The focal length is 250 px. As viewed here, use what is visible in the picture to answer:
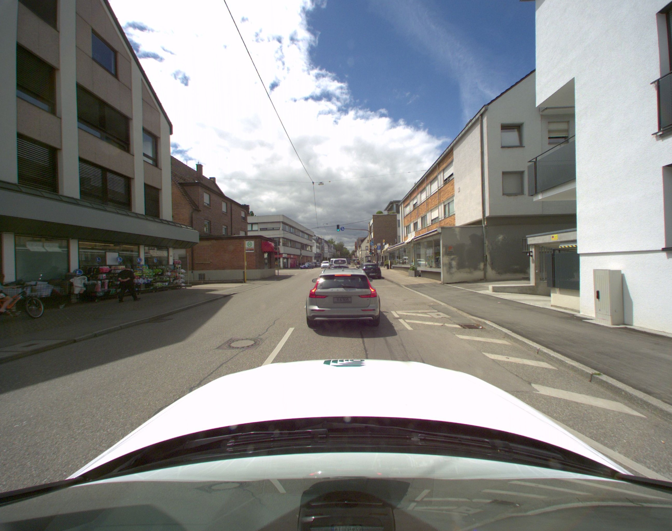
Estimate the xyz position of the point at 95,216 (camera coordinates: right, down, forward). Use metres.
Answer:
(-9.69, -1.84, 9.95)

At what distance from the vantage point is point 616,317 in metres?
5.59

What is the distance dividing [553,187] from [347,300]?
714 centimetres

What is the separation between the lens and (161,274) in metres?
14.5

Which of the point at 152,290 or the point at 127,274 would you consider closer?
the point at 127,274

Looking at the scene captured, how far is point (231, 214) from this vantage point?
108 ft

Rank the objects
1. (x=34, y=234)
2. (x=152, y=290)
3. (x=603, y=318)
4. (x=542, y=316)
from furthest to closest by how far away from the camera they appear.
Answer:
(x=152, y=290) → (x=34, y=234) → (x=542, y=316) → (x=603, y=318)

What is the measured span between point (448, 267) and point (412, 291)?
3.57m

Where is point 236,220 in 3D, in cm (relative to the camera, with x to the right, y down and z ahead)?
(-1432, -590, 3438)

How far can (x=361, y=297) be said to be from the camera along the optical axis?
573 cm

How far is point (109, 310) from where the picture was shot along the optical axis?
8.97 meters

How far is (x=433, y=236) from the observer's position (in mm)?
17372

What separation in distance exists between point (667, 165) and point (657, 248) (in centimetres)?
156

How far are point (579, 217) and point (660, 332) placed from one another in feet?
9.77

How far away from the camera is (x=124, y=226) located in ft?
36.5

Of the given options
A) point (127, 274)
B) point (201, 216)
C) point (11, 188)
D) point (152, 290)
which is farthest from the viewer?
point (201, 216)

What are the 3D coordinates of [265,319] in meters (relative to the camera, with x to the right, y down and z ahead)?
(-2.23, 1.60, 7.43)

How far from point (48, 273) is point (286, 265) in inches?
2137

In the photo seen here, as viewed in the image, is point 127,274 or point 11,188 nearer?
point 11,188

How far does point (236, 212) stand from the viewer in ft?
114

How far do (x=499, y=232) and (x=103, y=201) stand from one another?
20.8 meters

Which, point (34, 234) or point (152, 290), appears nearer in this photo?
point (34, 234)

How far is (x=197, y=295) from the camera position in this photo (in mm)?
13600
